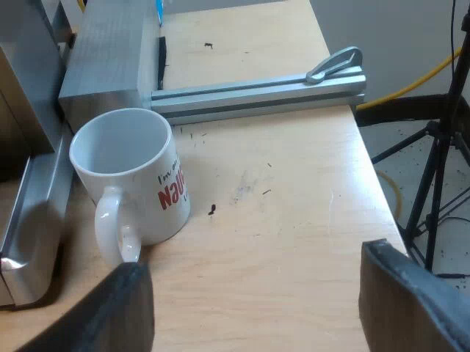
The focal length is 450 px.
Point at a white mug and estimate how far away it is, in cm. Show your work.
Location: (125, 159)
Opposite edges: (110, 111), (152, 243)
Apparent span = √((152 - 110)² + (243 - 111)²) = 139 px
Actual span ≈ 12.0 cm
Distance from the camera = focal length × actual span / apparent span = 450 × 12.0 / 139 = 38.8 cm
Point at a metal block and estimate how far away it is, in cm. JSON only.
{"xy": [113, 64], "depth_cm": 46.6}
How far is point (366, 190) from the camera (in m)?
0.426
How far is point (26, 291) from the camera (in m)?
0.349
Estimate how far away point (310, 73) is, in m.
0.495
